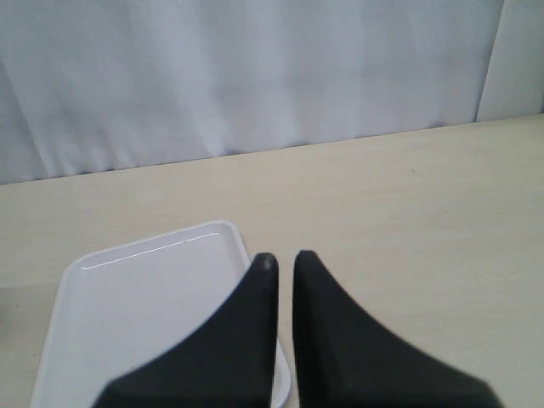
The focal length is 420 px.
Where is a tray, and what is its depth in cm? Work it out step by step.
Position in the image: (135, 314)
Endpoints: (39, 366), (232, 224)
Size in pixels = √((232 - 39)² + (366 - 224)²) = 240 px
Actual size ≈ 24.5 cm
Distance = focal length × actual size / size in pixels = 420 × 24.5 / 240 = 42.9 cm
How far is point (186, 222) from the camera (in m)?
0.56
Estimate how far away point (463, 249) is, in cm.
45.3
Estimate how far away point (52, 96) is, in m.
0.65
